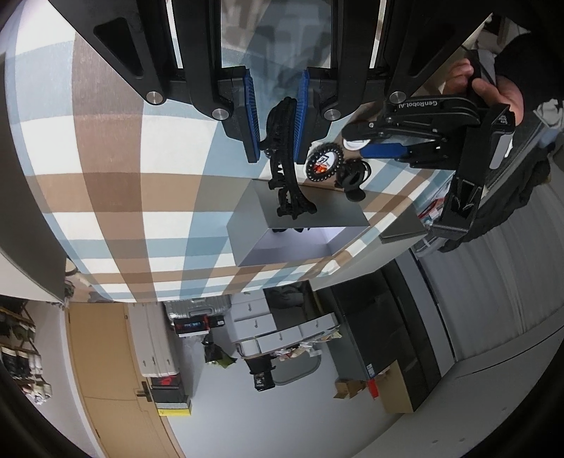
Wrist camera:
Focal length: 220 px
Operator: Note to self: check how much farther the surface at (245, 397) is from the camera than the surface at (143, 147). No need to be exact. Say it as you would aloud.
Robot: One hundred thirty-four centimetres.
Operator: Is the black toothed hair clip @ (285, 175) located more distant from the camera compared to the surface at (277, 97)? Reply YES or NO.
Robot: NO.
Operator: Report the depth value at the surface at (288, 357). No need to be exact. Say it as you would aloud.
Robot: One hundred sixty-four centimetres.
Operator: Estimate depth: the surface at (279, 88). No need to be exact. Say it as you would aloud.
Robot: Sixteen centimetres.
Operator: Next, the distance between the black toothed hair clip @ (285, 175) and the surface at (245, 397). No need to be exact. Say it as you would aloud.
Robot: Two hundred twenty-five centimetres.
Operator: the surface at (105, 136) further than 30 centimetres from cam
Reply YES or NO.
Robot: NO.
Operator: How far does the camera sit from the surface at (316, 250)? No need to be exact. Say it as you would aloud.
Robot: Thirty-six centimetres.
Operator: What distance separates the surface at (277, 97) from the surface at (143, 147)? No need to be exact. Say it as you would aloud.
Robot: Twelve centimetres.
